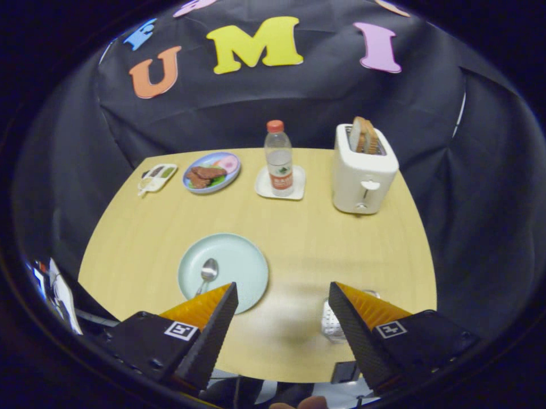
- How far into the scene is the table at (x=302, y=238), counting from the camera (m)? Digits only.
= 0.40
- Which is closer to where the photo was taken from, the spot at pixel (x=329, y=146) or the white toaster at (x=362, y=171)?
= white toaster at (x=362, y=171)
- If you stretched a string from the white toaster at (x=362, y=171) straight to the pale green plate at (x=240, y=258), how long would it be (m)? Digits only.
= 0.32
- How far does the camera sit from the metal spoon at (x=207, y=272) (m)? Digits only.
= 0.35
